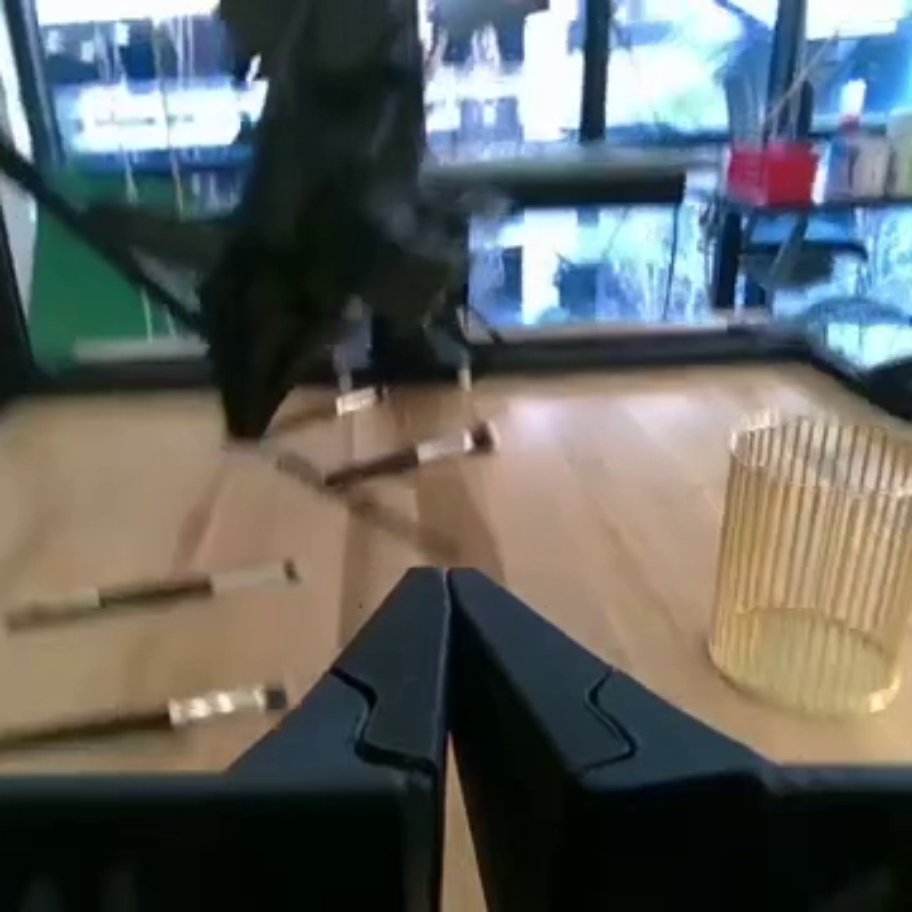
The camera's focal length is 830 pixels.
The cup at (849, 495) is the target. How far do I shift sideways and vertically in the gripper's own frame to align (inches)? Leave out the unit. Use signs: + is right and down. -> [6.4, 2.5]
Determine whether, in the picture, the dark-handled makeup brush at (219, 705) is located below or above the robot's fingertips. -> below
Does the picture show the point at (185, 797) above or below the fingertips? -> below
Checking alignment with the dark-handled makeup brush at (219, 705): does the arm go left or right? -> left
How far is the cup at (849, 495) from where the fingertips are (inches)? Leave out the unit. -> 9.9
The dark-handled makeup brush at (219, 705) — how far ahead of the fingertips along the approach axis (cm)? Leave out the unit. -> 20.0
